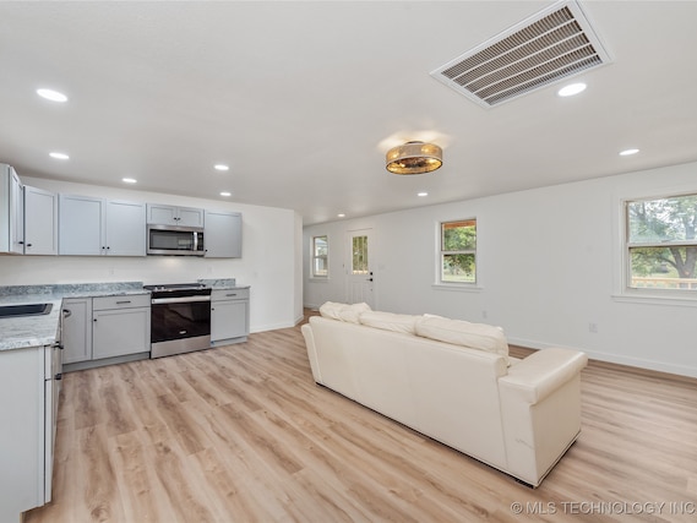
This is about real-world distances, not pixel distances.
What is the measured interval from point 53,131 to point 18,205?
1225mm

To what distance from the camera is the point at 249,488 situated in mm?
1862

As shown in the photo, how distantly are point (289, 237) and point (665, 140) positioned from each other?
17.2 ft

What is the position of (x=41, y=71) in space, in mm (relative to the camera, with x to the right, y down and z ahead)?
(-1715, -1059, 1802)

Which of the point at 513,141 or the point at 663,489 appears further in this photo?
the point at 513,141

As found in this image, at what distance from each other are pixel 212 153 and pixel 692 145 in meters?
4.53

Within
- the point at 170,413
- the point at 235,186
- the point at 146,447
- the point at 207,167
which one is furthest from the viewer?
the point at 235,186

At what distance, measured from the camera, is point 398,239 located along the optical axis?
675 centimetres

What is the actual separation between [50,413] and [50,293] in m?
3.20

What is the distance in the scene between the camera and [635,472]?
2016 millimetres

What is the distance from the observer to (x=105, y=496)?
178cm

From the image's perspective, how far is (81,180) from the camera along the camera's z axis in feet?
13.6

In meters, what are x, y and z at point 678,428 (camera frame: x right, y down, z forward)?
(2.51, 1.27, 2.55)

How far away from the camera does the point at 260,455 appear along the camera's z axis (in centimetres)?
217

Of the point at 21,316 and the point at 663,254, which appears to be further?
the point at 663,254

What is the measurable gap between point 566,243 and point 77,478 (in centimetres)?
551

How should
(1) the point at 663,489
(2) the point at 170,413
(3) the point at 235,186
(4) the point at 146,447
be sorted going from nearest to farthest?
(1) the point at 663,489 → (4) the point at 146,447 → (2) the point at 170,413 → (3) the point at 235,186

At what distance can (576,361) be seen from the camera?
2139mm

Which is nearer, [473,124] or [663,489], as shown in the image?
[663,489]

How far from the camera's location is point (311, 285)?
29.4 ft

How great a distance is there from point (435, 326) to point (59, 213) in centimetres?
449

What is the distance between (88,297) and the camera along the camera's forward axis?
12.5ft

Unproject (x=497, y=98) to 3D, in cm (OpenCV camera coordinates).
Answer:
(97, -106, 216)
